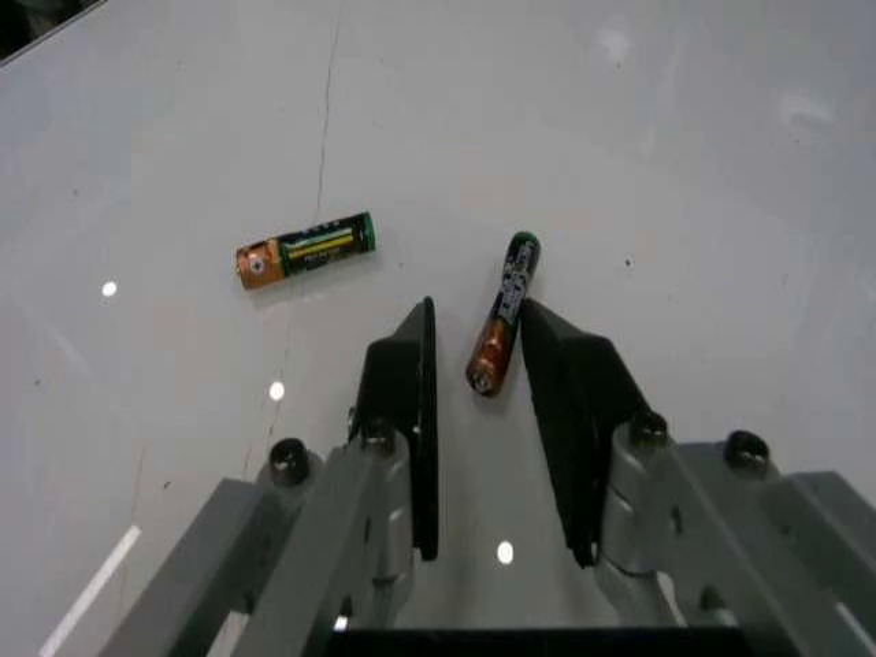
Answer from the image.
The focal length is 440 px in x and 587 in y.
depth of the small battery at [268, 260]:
13.9cm
